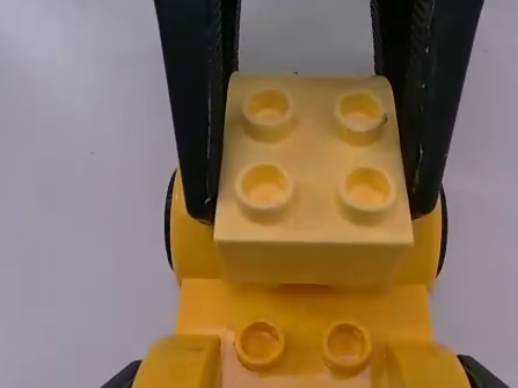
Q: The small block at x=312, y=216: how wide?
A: 1.3 inches
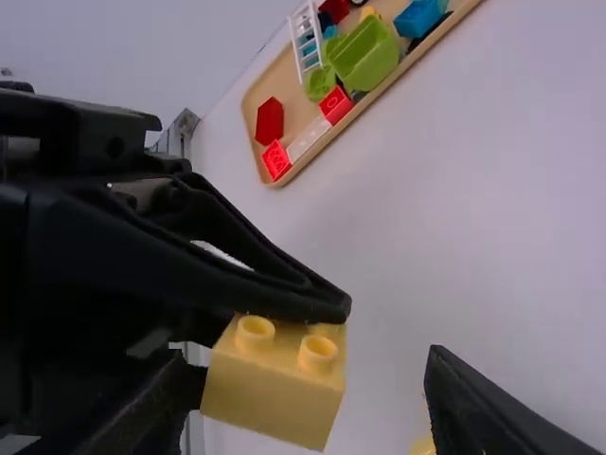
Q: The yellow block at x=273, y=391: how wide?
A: 1.2 inches
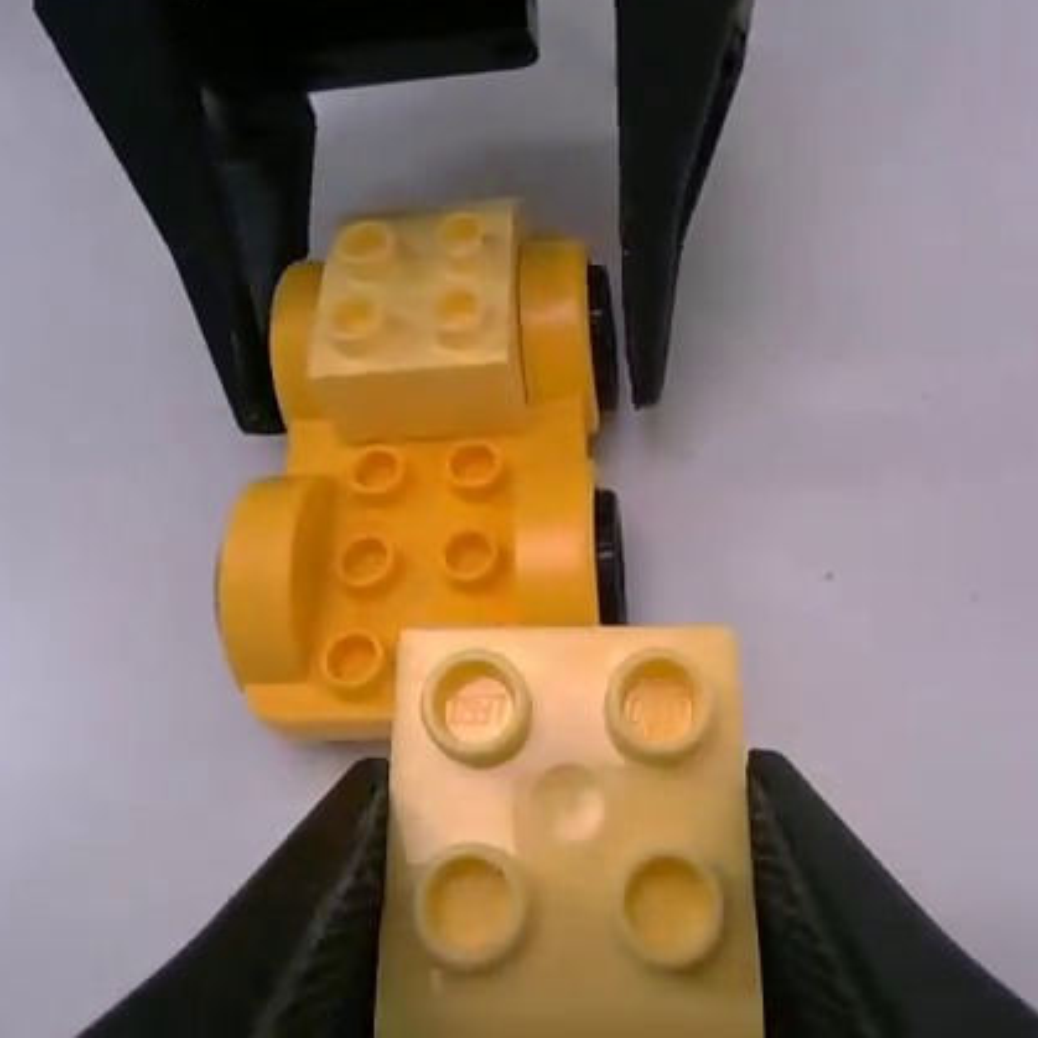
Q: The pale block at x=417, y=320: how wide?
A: 1.2 inches
